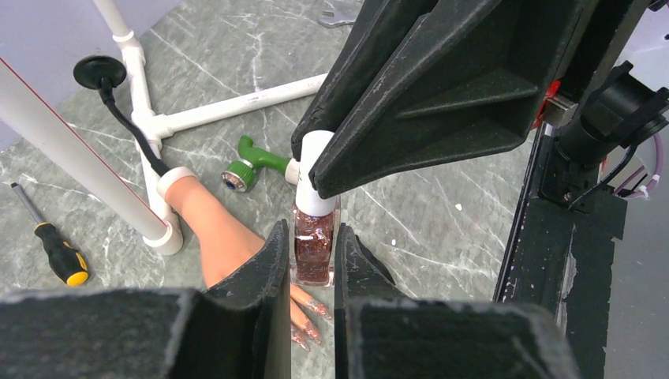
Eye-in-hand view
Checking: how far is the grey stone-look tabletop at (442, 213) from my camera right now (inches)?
Approximately 18.1 inches.
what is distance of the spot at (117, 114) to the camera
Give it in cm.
Approximately 49.5 centimeters.
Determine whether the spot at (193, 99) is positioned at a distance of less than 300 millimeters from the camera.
No.
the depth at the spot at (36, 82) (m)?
Approximately 0.503 meters.
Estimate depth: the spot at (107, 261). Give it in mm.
Approximately 421 millimeters.
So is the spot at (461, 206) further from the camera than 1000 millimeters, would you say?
No.
